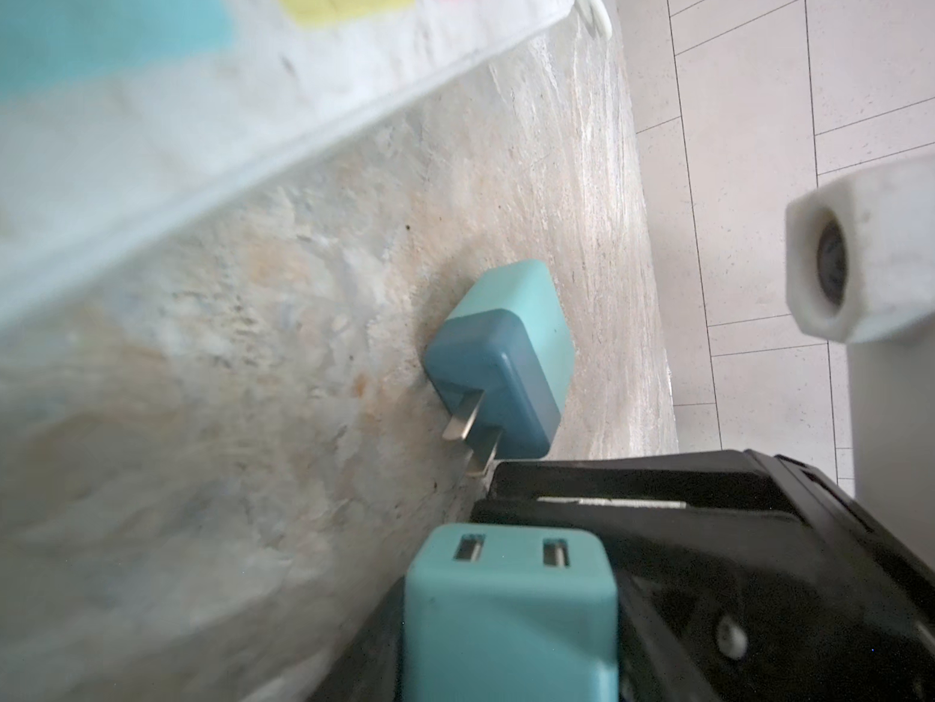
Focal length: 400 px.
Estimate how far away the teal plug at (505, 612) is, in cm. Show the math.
True span ≈ 3.9 cm
Edge pixels: (403, 612), (617, 612)
Span in pixels = 617 − 403 = 214 px
Distance from the camera = focal length × true span ÷ span in pixels = 400 × 3.9 ÷ 214 = 7.3 cm
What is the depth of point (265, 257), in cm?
7.3
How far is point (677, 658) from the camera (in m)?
0.068
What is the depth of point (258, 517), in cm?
6.8
